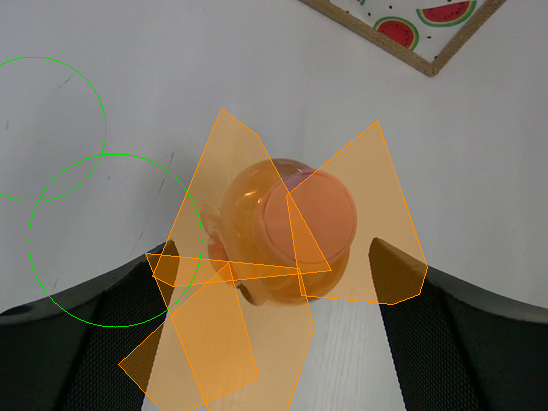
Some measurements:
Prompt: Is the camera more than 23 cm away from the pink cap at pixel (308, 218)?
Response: no

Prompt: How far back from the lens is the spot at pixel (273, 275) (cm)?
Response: approx. 11.1 cm

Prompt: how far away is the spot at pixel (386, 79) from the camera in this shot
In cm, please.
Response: approx. 33.2 cm

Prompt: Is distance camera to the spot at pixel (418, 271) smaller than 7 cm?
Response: no

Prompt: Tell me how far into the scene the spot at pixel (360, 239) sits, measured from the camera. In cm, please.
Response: approx. 30.5 cm

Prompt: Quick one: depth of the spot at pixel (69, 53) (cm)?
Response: approx. 28.9 cm

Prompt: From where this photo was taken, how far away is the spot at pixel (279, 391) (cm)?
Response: approx. 27.7 cm

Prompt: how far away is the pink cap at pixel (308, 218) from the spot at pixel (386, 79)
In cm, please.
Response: approx. 28.9 cm

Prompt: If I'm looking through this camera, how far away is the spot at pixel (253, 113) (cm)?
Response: approx. 30.6 cm

